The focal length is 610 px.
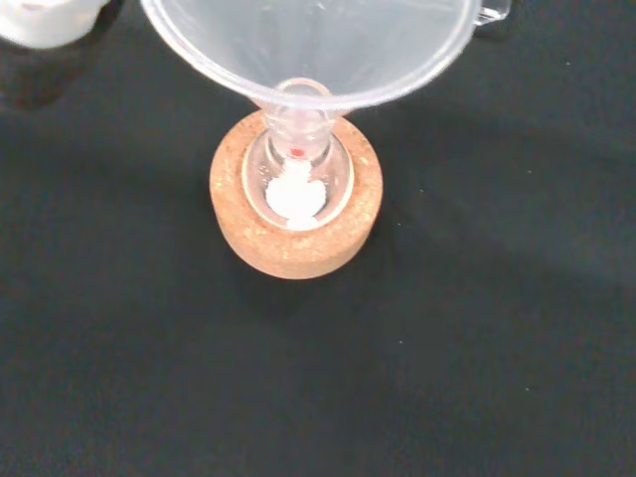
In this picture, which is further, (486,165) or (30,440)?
(486,165)

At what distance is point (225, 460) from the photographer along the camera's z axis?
26.6cm

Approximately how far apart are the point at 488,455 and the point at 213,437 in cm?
12.3

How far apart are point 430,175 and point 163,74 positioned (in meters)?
0.150

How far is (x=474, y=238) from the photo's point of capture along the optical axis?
1.004 ft

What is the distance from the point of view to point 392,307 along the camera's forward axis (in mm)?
292

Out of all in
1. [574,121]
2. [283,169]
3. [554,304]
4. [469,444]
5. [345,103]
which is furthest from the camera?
[574,121]

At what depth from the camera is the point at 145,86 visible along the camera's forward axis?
319 millimetres

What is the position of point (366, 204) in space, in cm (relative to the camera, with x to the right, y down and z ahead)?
(2.1, -1.6, 27.8)

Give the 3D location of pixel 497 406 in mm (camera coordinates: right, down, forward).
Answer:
(81, 77, 281)

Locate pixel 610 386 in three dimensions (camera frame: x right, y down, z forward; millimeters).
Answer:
(136, 69, 288)

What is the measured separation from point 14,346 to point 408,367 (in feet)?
0.586

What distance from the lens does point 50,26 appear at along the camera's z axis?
318mm

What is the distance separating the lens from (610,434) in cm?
28.1

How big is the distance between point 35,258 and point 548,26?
0.300 m

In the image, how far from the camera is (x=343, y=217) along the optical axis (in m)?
0.275

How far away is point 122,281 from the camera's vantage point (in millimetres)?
286

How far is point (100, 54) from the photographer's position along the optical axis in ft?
1.059

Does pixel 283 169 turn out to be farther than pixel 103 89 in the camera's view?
No

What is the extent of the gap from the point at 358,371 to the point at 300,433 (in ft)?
0.125

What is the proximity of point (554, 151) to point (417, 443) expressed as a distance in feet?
0.551

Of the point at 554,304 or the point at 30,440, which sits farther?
the point at 554,304

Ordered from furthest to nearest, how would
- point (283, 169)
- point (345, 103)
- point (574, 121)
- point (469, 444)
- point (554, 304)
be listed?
point (574, 121), point (554, 304), point (469, 444), point (283, 169), point (345, 103)
